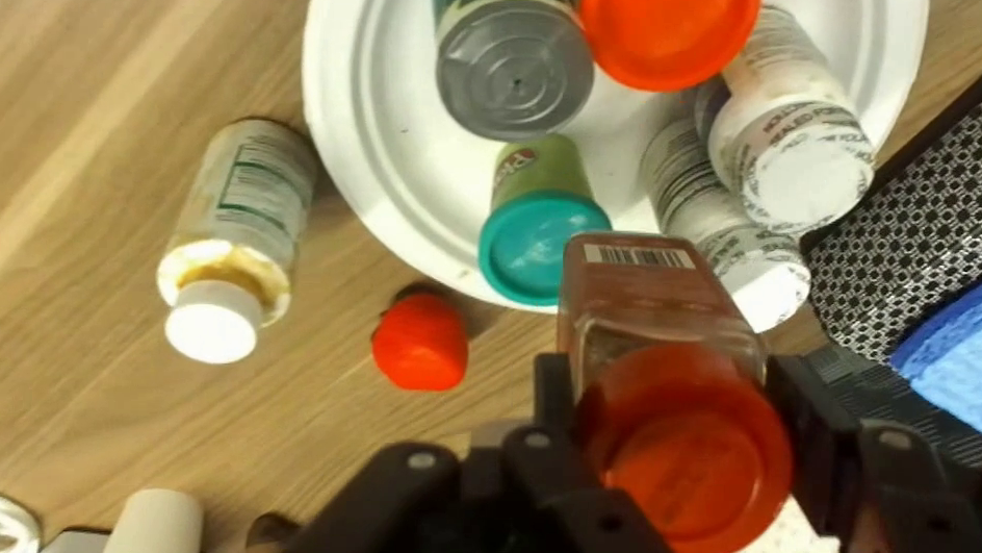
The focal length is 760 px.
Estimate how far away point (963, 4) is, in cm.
28.0
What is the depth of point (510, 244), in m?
0.279
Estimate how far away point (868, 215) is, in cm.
31.9
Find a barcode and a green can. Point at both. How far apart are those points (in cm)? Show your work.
Barcode: at (600, 254), depth ~ 21.4 cm
Green can: at (513, 49), depth ~ 20.8 cm
Offset across the image ~ 6.1 cm
Depth offset = 21.4 - 20.8 = 0.6 cm
Straight-line distance = sqrt(offset across the image**2 + depth offset**2) = sqrt(6.1**2 + 0.6**2) = 6.1 cm
